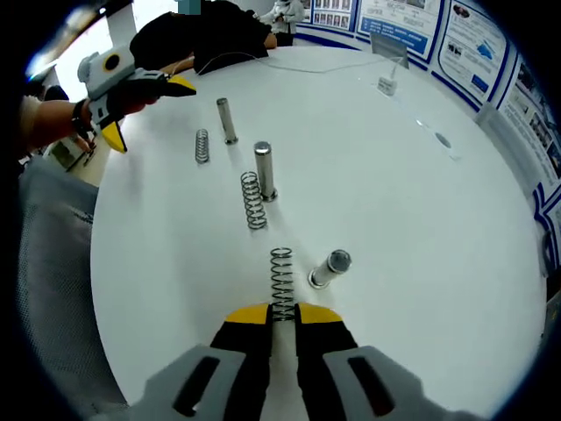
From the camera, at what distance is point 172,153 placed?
199 mm

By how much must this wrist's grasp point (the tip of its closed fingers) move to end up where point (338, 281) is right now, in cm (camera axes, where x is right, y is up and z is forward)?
(3.8, 1.2, 0.6)

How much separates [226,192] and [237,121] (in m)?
0.122

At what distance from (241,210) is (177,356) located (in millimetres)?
141

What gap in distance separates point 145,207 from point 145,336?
0.133 metres

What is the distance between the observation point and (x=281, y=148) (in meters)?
0.197

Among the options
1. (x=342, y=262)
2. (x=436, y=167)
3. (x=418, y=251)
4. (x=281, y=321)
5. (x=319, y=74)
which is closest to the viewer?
(x=342, y=262)

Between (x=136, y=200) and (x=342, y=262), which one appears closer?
(x=342, y=262)

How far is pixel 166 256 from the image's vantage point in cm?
13.8

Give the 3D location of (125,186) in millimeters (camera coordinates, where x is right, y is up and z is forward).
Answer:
(-211, 40, 177)

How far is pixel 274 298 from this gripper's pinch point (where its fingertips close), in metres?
0.011

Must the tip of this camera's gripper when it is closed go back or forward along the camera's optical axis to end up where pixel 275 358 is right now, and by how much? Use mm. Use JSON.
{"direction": "back", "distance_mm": 22}

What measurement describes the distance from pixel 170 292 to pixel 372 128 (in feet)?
1.017

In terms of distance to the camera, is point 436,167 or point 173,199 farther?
point 436,167

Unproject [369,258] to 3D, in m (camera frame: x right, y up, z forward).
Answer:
(0.071, -0.035, 0.139)

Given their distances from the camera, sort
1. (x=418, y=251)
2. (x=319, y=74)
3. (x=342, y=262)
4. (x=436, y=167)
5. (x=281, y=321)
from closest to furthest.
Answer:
(x=342, y=262), (x=281, y=321), (x=418, y=251), (x=436, y=167), (x=319, y=74)

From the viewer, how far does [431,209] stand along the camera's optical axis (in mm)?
163

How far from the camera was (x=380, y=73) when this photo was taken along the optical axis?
396 mm

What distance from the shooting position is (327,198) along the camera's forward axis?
6.53 inches

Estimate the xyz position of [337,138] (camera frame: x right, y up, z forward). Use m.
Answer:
(0.066, 0.097, 0.208)

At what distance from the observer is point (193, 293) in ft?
0.410

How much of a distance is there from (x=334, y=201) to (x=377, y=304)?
3.86 inches

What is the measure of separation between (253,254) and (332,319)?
0.259 ft

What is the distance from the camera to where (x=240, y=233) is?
0.149m

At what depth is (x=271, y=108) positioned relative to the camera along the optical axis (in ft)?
0.789

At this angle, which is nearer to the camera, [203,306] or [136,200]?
[203,306]

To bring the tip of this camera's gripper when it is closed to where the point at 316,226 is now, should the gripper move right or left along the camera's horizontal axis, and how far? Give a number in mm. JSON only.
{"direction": "right", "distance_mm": 22}
